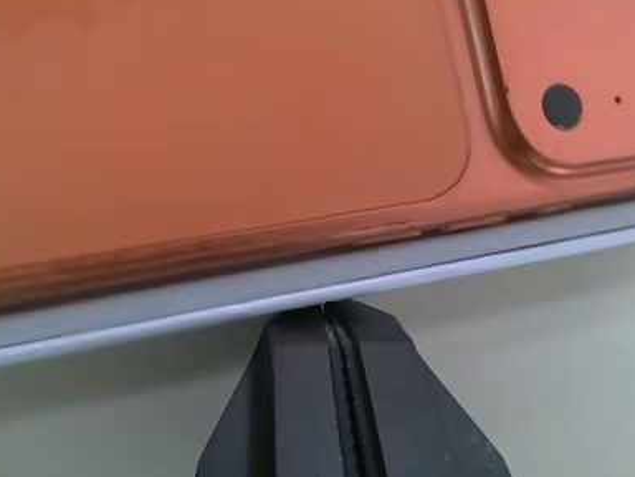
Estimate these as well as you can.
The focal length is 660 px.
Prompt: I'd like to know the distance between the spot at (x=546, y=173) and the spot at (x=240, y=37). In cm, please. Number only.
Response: 4.9

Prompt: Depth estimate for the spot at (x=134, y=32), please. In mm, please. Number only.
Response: 84

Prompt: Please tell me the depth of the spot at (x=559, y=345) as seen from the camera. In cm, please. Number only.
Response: 12.0

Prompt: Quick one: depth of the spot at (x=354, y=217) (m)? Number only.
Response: 0.092

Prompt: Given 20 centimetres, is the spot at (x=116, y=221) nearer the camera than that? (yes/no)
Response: Yes

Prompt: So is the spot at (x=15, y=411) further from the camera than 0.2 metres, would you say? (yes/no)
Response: No

